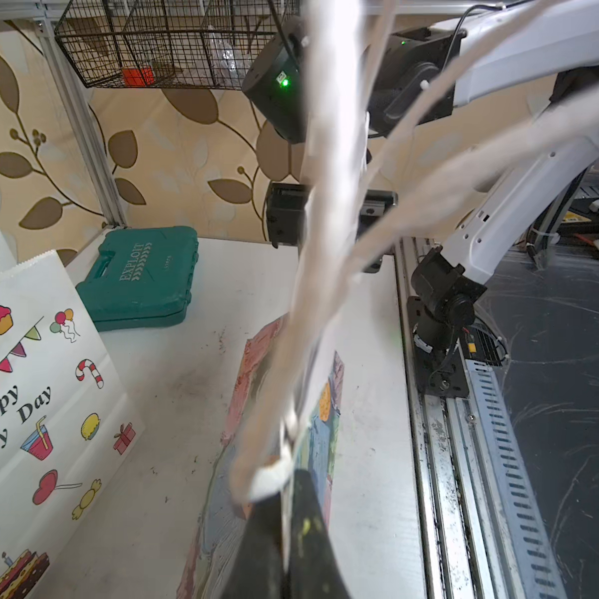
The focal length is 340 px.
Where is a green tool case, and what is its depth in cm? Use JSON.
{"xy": [136, 288], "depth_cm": 57.6}
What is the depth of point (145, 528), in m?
0.37
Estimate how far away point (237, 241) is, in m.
0.79
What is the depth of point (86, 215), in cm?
80.4
